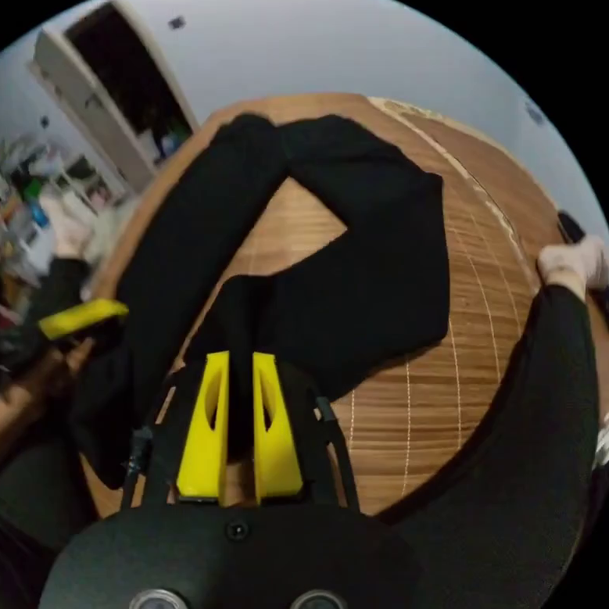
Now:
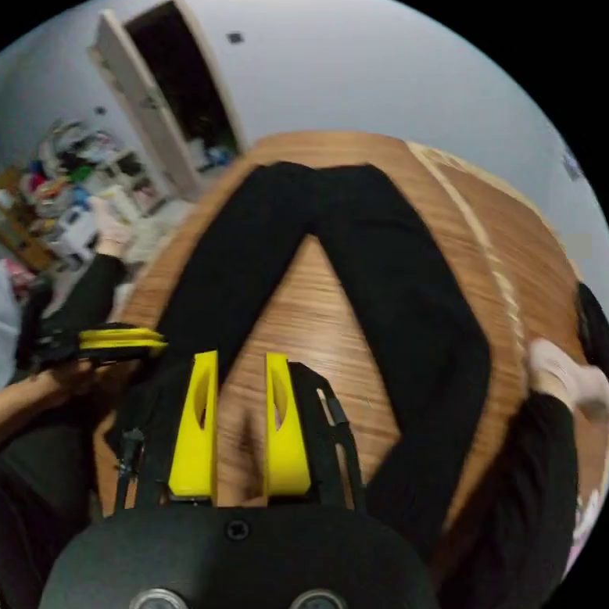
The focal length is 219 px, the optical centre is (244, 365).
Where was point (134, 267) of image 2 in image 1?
[95, 263]
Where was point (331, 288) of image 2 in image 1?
[324, 227]
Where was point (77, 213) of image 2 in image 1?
[35, 231]
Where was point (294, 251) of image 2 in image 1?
[271, 198]
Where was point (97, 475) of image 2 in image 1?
[94, 501]
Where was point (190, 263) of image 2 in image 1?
[155, 234]
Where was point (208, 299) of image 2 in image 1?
[182, 264]
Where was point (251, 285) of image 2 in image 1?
[230, 239]
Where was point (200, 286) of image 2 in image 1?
[170, 253]
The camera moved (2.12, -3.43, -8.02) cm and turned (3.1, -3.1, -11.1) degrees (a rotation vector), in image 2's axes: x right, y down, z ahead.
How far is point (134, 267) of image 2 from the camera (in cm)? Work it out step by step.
In image 1: (95, 263)
Lens distortion: too large to triangulate
Depth ≈ 75.8 cm
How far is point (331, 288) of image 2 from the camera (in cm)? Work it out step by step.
In image 1: (324, 227)
Lens distortion: too large to triangulate
Depth ≈ 39.8 cm
